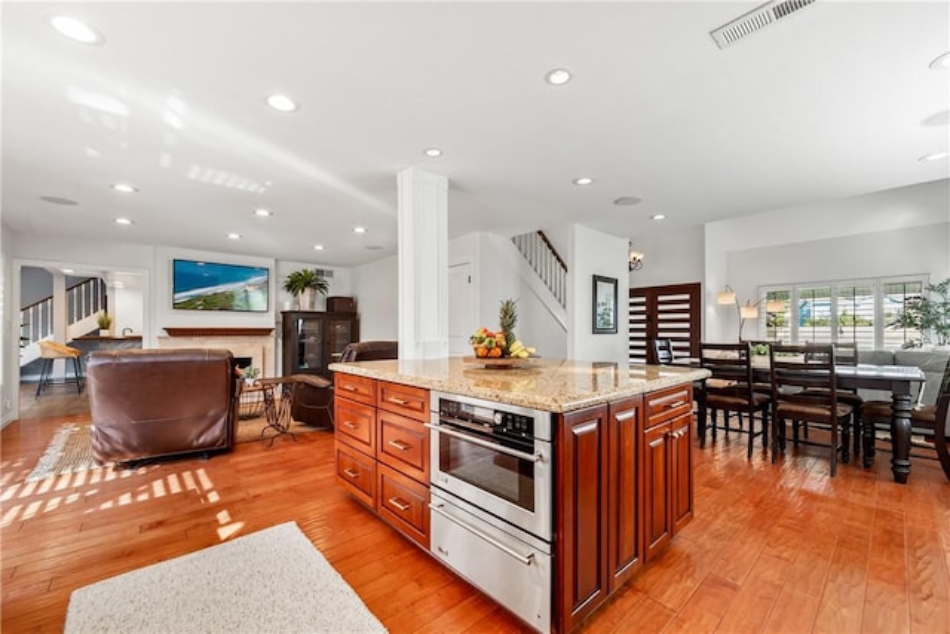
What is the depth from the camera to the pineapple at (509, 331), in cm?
273.7
